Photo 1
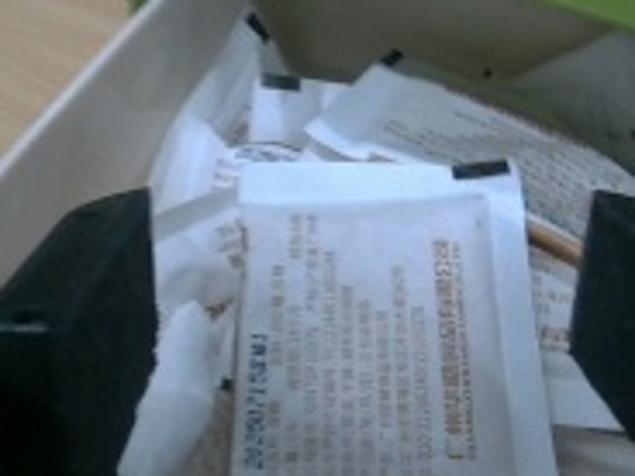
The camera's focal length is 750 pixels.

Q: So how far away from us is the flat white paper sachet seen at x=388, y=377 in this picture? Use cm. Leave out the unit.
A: 12.0
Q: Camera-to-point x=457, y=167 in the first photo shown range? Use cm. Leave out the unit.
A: 13.6
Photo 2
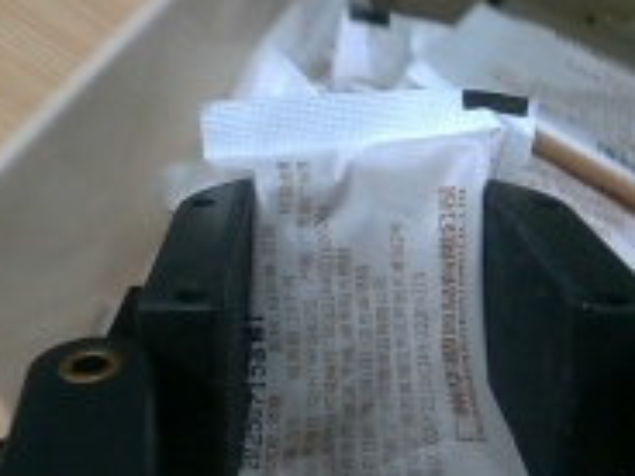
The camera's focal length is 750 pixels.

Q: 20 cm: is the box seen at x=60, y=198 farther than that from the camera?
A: No
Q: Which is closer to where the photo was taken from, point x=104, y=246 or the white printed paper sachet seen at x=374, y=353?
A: white printed paper sachet seen at x=374, y=353
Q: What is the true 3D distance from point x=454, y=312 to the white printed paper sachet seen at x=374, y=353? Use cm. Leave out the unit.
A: 1.1
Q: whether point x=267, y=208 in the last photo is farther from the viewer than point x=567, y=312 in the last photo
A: Yes
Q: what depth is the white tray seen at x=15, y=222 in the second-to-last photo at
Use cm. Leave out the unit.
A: 12.1
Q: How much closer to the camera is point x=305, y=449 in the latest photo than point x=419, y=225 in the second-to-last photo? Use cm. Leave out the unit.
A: 4.1
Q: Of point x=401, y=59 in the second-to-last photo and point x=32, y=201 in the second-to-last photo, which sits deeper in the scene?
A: point x=401, y=59 in the second-to-last photo
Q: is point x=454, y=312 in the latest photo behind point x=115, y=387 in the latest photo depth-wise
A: Yes
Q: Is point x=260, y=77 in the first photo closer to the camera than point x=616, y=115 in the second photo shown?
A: No
